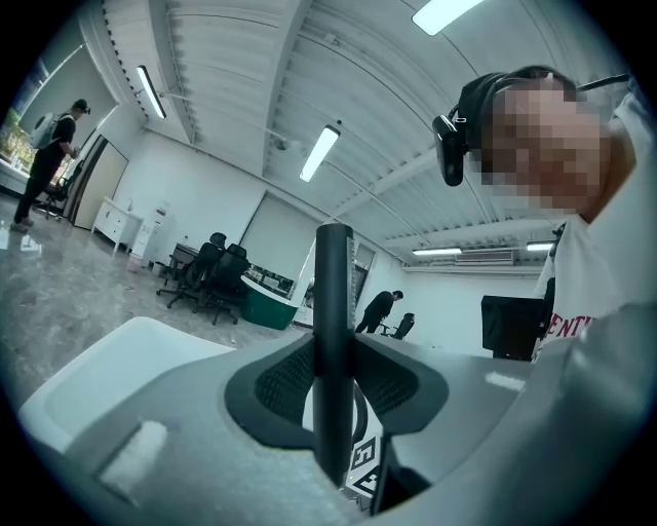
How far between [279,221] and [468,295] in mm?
4774

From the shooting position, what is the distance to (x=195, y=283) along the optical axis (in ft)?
5.321

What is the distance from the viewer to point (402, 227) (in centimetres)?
321.9

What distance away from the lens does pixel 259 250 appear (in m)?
3.156

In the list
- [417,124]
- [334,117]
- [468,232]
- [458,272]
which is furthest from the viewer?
[458,272]

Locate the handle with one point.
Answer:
(333, 308)

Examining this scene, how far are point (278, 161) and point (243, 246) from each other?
72.05 inches

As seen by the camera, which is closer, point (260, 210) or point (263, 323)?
point (263, 323)

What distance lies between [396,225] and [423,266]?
175.1cm

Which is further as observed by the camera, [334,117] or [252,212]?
[252,212]

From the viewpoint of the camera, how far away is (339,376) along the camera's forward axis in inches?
3.51

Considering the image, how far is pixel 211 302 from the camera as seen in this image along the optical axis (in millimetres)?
2200

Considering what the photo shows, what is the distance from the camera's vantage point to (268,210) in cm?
321.5

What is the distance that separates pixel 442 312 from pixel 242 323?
4.408 meters

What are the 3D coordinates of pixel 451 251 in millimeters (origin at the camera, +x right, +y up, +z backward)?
(2370, 146, -2587)

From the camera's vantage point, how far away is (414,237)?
3282 mm

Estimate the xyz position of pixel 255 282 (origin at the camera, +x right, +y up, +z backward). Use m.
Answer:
(-1.640, -0.510, -3.164)

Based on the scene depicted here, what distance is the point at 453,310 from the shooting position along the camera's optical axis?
10.209ft
